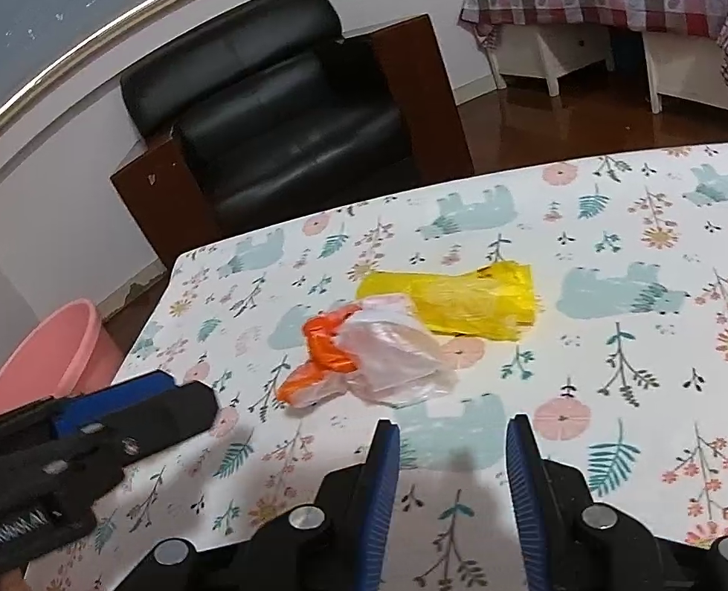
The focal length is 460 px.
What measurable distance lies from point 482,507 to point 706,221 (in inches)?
7.83

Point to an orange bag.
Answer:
(320,356)

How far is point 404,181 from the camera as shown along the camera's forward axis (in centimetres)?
124.4

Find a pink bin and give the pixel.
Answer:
(52, 356)

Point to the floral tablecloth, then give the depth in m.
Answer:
[710, 360], 0.148 m

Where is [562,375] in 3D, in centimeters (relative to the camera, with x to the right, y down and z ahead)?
(8.3, 3.4, 17.9)

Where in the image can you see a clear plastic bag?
[401, 356]

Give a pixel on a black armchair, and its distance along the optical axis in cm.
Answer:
(286,107), 143.4 cm

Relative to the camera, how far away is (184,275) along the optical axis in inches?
15.82

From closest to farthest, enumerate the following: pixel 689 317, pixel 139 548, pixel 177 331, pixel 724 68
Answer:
pixel 689 317, pixel 139 548, pixel 177 331, pixel 724 68

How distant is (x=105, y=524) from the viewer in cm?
22.2

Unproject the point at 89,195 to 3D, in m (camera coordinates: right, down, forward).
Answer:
(-1.125, -0.399, 1.578)

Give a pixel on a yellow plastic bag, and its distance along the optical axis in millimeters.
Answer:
(461, 296), 209 millimeters

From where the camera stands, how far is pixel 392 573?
14.5 centimetres

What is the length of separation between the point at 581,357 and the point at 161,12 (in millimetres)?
1802

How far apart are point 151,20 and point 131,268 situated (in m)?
1.002

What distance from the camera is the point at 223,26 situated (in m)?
1.392

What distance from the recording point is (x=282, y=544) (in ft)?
0.233

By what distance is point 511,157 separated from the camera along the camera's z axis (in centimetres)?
143.1

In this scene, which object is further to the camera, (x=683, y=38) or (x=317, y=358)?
(x=683, y=38)

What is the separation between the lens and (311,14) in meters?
1.425

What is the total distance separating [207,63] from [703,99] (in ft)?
5.530

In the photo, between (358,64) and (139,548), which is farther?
(358,64)
